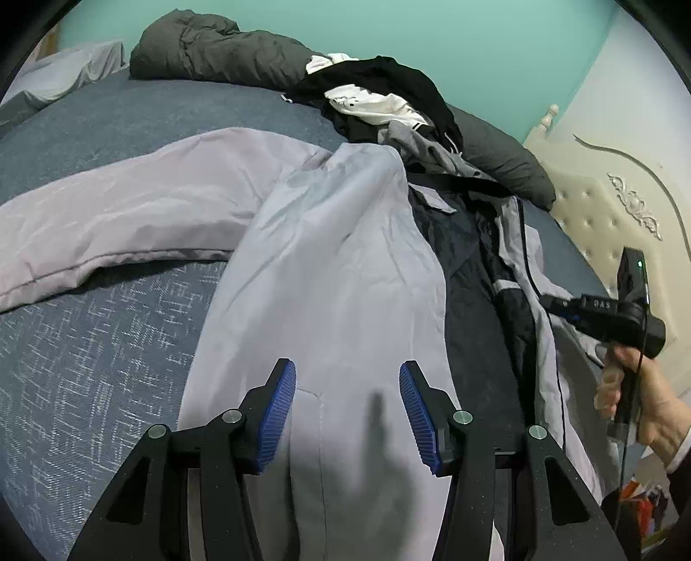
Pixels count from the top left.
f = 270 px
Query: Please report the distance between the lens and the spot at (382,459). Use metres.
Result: 0.130
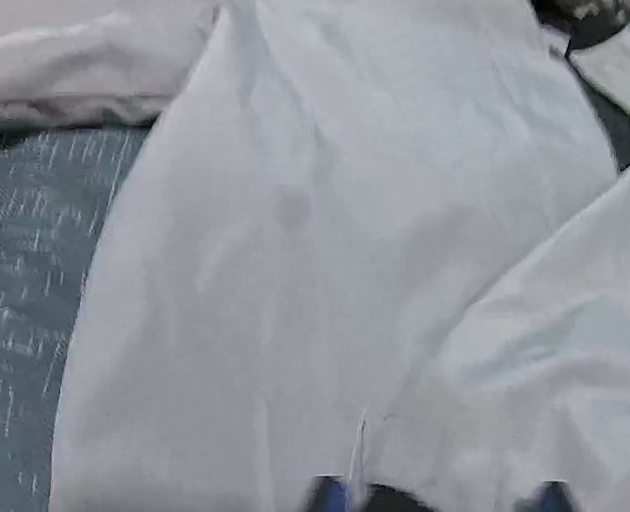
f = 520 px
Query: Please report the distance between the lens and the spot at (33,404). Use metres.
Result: 0.122
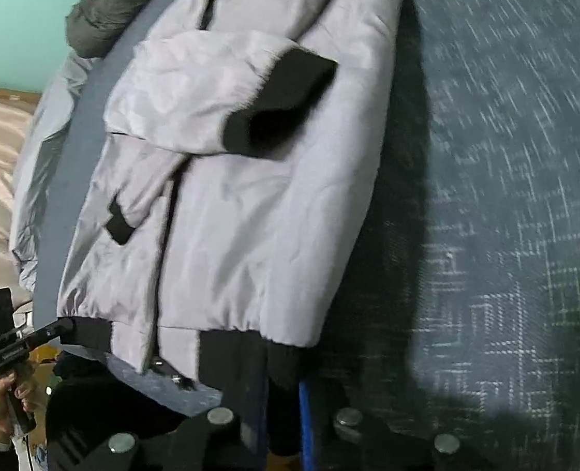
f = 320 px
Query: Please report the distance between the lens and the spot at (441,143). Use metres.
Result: 0.145
